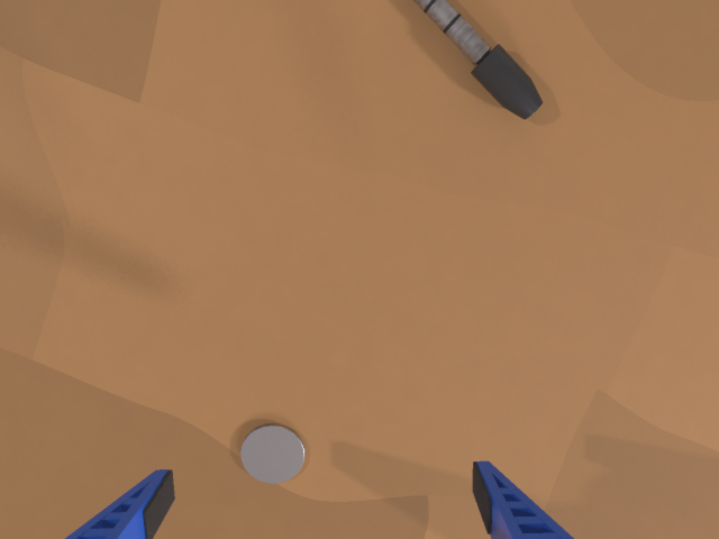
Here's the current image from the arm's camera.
Going by depth from the camera, is the plug near (x=489, y=63) the nearer one relative to pixel (x=182, y=271)?
Answer: Yes.
What distance separates the coin near (x=272, y=453) from the camera? [cm] Reply in plain English.
Answer: The estimated depth of the coin near (x=272, y=453) from the camera is 17.5 cm.
Is pixel (x=291, y=494) more distant from the camera than 40 cm?
Answer: No.
Check whether the distance from the camera to pixel (x=549, y=53) exceeds 31 cm.
Answer: No.
